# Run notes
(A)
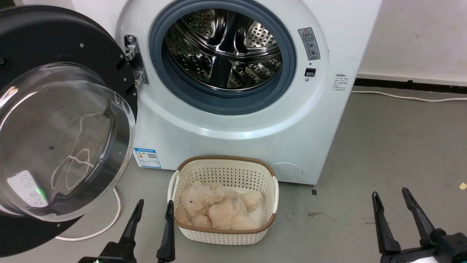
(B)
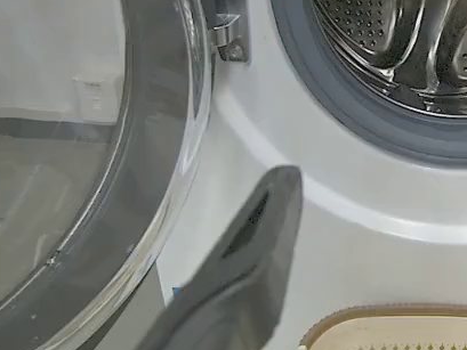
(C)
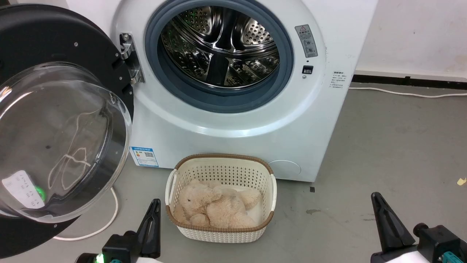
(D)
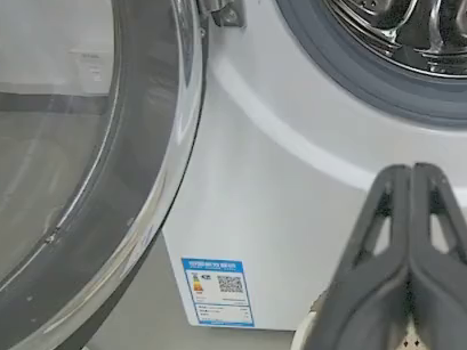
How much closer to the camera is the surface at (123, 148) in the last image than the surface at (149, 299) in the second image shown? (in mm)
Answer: 434 mm
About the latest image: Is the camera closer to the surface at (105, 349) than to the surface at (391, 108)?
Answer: no
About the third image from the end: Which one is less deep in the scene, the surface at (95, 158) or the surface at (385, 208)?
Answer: the surface at (95, 158)
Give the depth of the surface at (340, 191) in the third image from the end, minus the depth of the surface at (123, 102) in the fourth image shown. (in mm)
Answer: 166 mm
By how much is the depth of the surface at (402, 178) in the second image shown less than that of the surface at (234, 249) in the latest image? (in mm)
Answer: 104 mm
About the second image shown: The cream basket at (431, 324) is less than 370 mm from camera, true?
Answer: no
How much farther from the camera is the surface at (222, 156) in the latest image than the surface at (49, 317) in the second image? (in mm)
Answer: 209 mm
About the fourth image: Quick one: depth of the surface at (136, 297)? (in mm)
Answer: 819 mm
